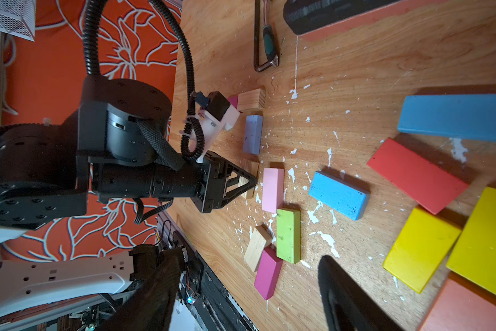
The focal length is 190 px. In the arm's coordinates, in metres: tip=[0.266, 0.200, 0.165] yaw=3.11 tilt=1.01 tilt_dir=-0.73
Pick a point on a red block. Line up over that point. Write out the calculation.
Red block: at (426, 183)
Where the gripper would land: (366, 225)
Error right in the picture ≈ 0.051 m
Error up in the picture ≈ 0.042 m
Picture right, in the arm's axes = (cos(yaw), sin(yaw)) = (cos(3.11), sin(3.11)) = (-1.000, 0.032)
Picture up, in the arm's axes = (-sin(yaw), cos(yaw)) = (-0.032, -1.000)
Move = error right * picture right + error up * picture up = 0.051 * (-1.000, 0.032) + 0.042 * (-0.032, -1.000) = (-0.052, -0.040) m
Target = tip + move = (0.266, 0.200) + (-0.052, -0.040) = (0.214, 0.160) m
Length of the move = sqrt((-0.052)^2 + (-0.040)^2) = 0.066 m
Lined up before moving (within 0.02 m)? 0.066 >= 0.02, so no
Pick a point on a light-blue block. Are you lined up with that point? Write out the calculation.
Light-blue block: at (331, 191)
Where the gripper would land: (366, 225)
Error right in the picture ≈ -0.027 m
Error up in the picture ≈ 0.032 m
Picture right, in the arm's axes = (cos(yaw), sin(yaw)) = (cos(3.11), sin(3.11)) = (-1.000, 0.032)
Picture up, in the arm's axes = (-sin(yaw), cos(yaw)) = (-0.032, -1.000)
Move = error right * picture right + error up * picture up = -0.027 * (-1.000, 0.032) + 0.032 * (-0.032, -1.000) = (0.026, -0.033) m
Target = tip + move = (0.266, 0.200) + (0.026, -0.033) = (0.292, 0.167) m
Length of the move = sqrt(0.026^2 + (-0.033)^2) = 0.042 m
Lined up (within 0.02 m)? 0.042 >= 0.02, so no
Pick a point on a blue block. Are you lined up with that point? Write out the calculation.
Blue block: at (461, 124)
Where the gripper would land: (366, 225)
Error right in the picture ≈ 0.072 m
Error up in the picture ≈ 0.081 m
Picture right, in the arm's axes = (cos(yaw), sin(yaw)) = (cos(3.11), sin(3.11)) = (-1.000, 0.032)
Picture up, in the arm's axes = (-sin(yaw), cos(yaw)) = (-0.032, -1.000)
Move = error right * picture right + error up * picture up = 0.072 * (-1.000, 0.032) + 0.081 * (-0.032, -1.000) = (-0.075, -0.079) m
Target = tip + move = (0.266, 0.200) + (-0.075, -0.079) = (0.191, 0.121) m
Length of the move = sqrt((-0.075)^2 + (-0.079)^2) = 0.109 m
Lined up (within 0.02 m)? 0.109 >= 0.02, so no
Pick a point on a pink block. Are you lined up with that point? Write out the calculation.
Pink block: at (270, 263)
Where the gripper would land: (366, 225)
Error right in the picture ≈ -0.121 m
Error up in the picture ≈ -0.066 m
Picture right, in the arm's axes = (cos(yaw), sin(yaw)) = (cos(3.11), sin(3.11)) = (-1.000, 0.032)
Picture up, in the arm's axes = (-sin(yaw), cos(yaw)) = (-0.032, -1.000)
Move = error right * picture right + error up * picture up = -0.121 * (-1.000, 0.032) + (-0.066) * (-0.032, -1.000) = (0.123, 0.062) m
Target = tip + move = (0.266, 0.200) + (0.123, 0.062) = (0.389, 0.262) m
Length of the move = sqrt(0.123^2 + 0.062^2) = 0.138 m
Lined up (within 0.02 m)? 0.138 >= 0.02, so no
